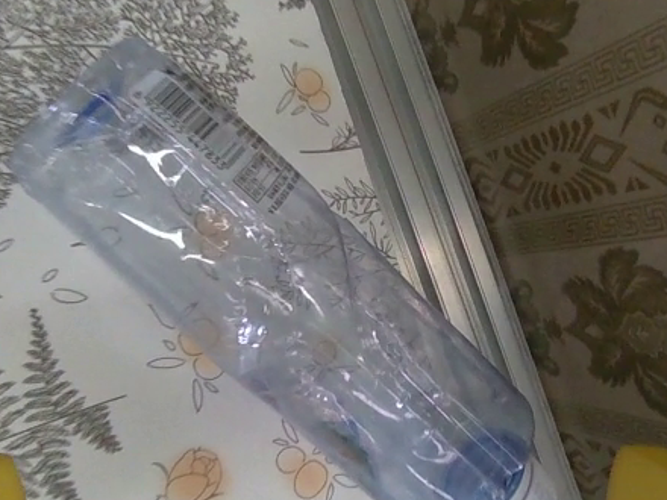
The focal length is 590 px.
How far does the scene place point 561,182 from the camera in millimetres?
234

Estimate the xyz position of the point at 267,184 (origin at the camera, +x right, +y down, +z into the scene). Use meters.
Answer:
(-0.017, -0.017, 0.149)

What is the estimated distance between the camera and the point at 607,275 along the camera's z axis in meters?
0.229

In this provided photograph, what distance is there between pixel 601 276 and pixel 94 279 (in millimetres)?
184

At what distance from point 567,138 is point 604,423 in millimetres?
126

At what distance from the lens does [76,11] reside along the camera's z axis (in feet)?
0.596

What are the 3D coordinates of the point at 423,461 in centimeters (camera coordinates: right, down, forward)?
(2.5, 5.9, 16.6)

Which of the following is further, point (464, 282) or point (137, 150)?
point (464, 282)

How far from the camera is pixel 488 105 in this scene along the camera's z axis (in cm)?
25.5

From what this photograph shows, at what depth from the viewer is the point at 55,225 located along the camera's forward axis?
6.86 inches

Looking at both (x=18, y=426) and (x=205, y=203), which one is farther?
(x=18, y=426)

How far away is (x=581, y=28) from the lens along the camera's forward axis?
20.2 centimetres

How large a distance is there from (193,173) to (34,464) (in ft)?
0.328

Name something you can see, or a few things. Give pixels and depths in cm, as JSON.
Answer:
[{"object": "crushed bottle", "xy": [275, 302], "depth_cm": 15.2}, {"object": "metal rail", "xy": [419, 196], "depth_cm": 22.3}]

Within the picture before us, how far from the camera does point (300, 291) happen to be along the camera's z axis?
155mm

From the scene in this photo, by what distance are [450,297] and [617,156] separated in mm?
76

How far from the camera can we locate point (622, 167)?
207 millimetres

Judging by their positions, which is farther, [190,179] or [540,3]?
[540,3]
